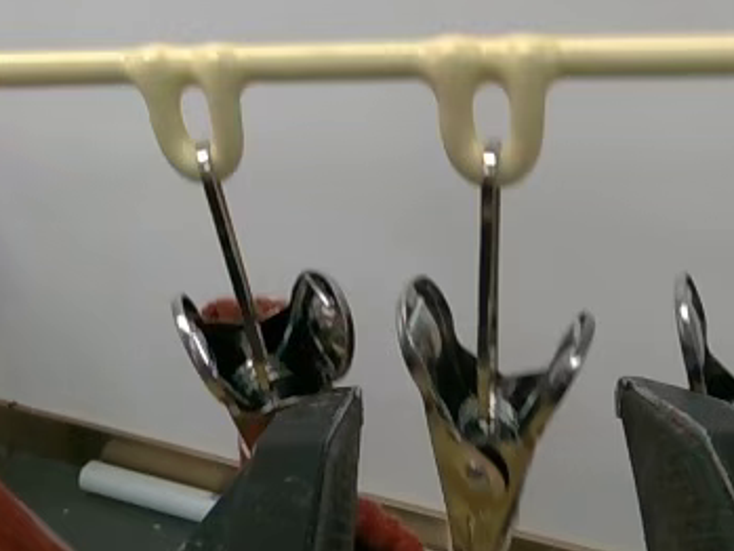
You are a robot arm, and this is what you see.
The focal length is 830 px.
Q1. What is the distance between the camera and point (284, 497) in millimeters?
A1. ~74 mm.

Q2. Guess how far point (667, 449) is from the lens. Give it in millimeters.
A2. ~86 mm.

Q3. how far away is point (661, 497) from point (686, 436)
Give it in millimeters.
A3. ~12 mm.

